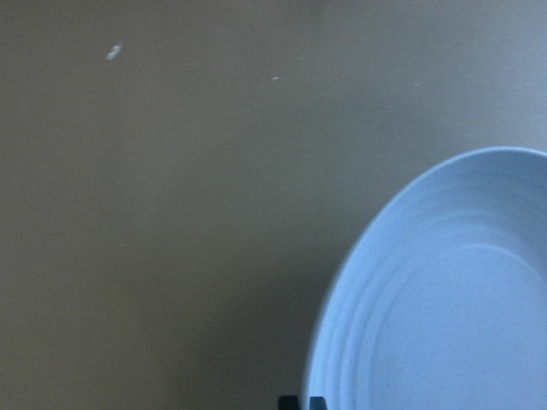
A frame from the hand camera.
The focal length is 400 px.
I'd like the distance from the camera to the spot at pixel 251,260. Use cm. Reply in plain English. -> The image puts the spot at pixel 251,260 at a depth of 25.3cm.
Which would the camera see as farther away: the spot at pixel 391,257 or the spot at pixel 461,113? Reply in plain English. -> Of the spot at pixel 391,257 and the spot at pixel 461,113, the camera is farther from the spot at pixel 461,113.
Which one is more in the foreground, the spot at pixel 372,316 or the spot at pixel 226,330? Reply in plain English. -> The spot at pixel 372,316 and the spot at pixel 226,330 differ in depth, and the closer of them is the spot at pixel 372,316.
How far is the spot at pixel 391,257 located from the spot at pixel 372,316 (cm)? Reply in plain English. -> The straight-line distance between the spot at pixel 391,257 and the spot at pixel 372,316 is 3.2cm.
